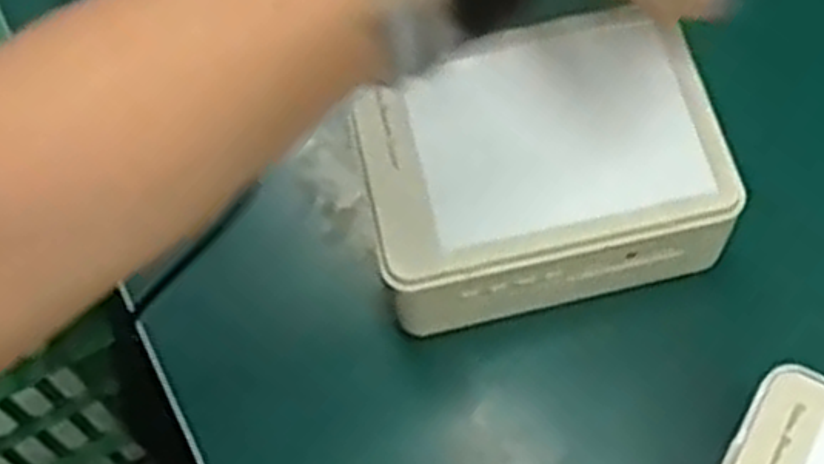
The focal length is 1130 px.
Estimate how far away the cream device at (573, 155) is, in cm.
45.3
